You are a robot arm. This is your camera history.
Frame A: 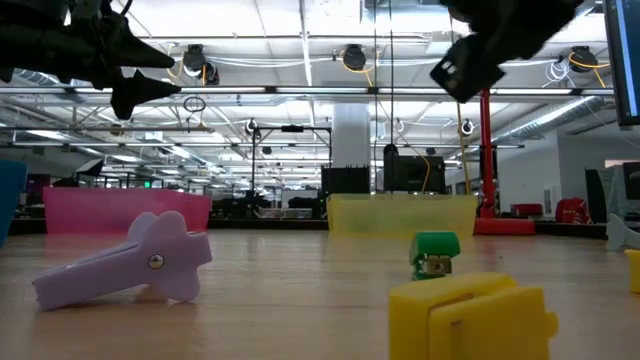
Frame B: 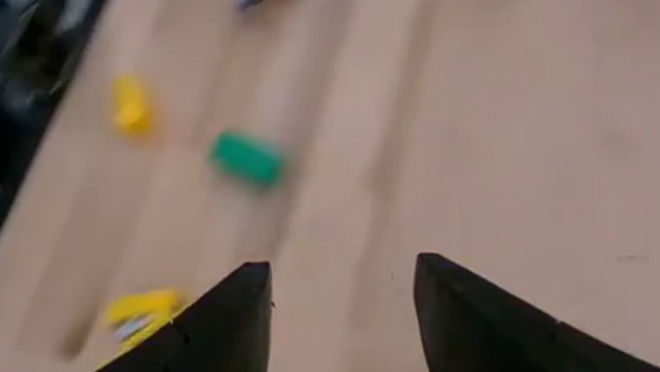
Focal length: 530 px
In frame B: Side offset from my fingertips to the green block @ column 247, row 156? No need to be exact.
left 0.03 metres

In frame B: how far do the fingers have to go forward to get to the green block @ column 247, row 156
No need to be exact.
0.17 metres

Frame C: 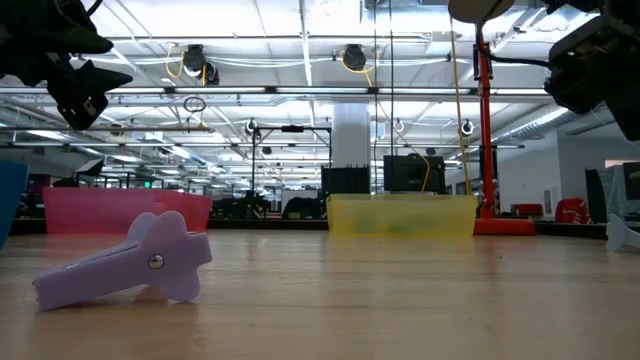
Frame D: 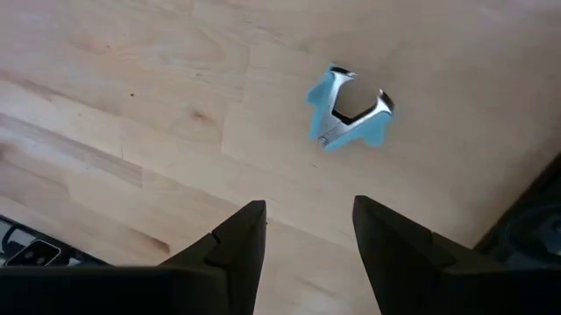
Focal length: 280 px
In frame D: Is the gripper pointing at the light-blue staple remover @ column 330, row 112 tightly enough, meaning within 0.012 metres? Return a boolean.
false

